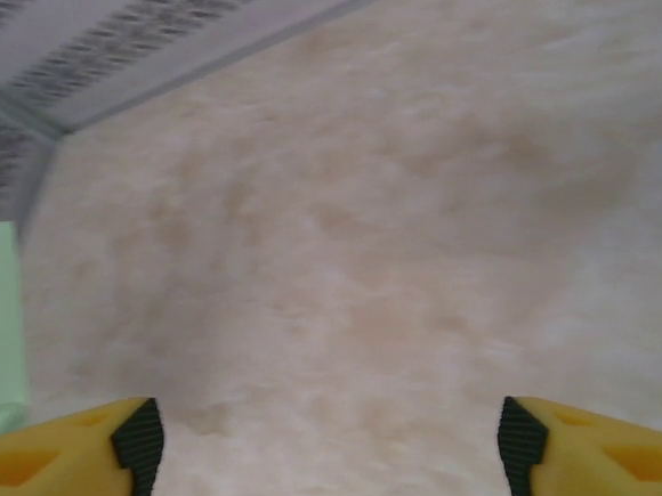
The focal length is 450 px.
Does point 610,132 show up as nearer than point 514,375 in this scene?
No

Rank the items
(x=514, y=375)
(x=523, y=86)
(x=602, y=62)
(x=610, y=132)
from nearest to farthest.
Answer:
(x=514, y=375), (x=610, y=132), (x=602, y=62), (x=523, y=86)

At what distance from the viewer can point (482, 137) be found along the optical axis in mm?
339

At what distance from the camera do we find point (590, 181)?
28.5cm

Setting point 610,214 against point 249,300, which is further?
point 249,300

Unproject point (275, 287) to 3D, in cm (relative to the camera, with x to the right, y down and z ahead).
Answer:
(-4.9, 3.5, 39.3)

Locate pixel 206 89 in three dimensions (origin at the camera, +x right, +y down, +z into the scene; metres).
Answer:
(-0.165, -0.209, 0.589)

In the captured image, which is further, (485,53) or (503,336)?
(485,53)

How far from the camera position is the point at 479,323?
28.9 centimetres

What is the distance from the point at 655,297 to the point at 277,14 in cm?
49.5

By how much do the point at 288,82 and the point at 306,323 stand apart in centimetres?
28.0

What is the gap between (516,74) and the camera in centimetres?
34.4

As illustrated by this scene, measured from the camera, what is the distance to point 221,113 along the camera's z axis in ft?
1.791

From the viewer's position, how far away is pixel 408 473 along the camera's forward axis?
27.7 centimetres

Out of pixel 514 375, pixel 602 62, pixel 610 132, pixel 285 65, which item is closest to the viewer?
pixel 514 375

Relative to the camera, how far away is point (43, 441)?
72 millimetres

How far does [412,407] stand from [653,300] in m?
0.152

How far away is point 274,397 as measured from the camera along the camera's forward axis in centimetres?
35.1

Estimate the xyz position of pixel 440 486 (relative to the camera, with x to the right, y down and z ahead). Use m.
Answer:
(0.065, 0.142, 0.265)

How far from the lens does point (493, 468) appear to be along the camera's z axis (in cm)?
25.3

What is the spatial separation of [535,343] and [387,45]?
1.021 ft

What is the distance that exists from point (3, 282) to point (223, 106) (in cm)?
37.5

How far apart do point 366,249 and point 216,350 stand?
167 mm
